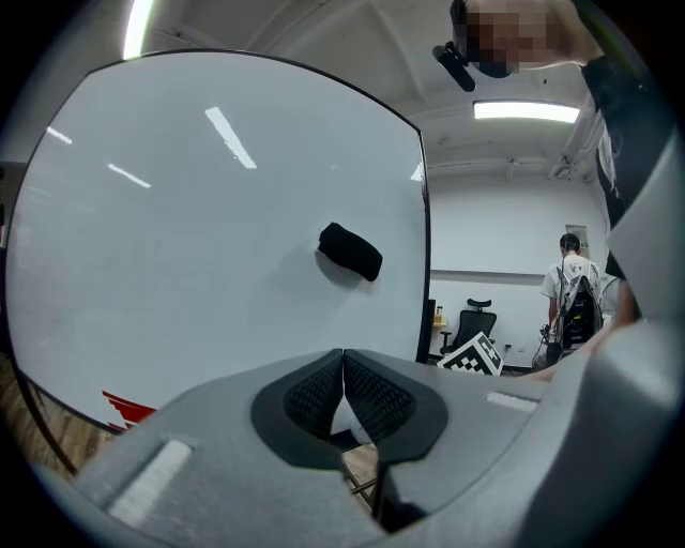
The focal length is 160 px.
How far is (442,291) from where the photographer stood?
236.7cm

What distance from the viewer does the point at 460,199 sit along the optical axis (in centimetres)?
220.7

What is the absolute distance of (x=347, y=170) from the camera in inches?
11.68

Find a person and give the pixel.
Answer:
[567,292]

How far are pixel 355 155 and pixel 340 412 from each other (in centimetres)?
54.9

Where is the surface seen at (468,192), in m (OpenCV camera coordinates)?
(2.113, -1.343, 2.120)

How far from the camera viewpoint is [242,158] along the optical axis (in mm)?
204

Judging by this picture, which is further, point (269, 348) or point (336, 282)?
point (336, 282)

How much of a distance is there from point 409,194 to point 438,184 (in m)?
2.933

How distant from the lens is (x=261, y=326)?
22.1cm

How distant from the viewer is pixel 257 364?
21.5 centimetres

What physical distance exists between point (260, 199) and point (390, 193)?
28.2 cm

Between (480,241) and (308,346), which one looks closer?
(308,346)

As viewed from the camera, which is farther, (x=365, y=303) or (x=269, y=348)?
(x=365, y=303)

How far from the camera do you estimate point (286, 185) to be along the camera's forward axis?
241 mm

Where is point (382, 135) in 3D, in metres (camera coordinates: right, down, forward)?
(0.111, -0.371, 0.352)

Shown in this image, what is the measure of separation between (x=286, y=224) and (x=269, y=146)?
5.86 inches

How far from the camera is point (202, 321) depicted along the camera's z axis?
7.12 inches
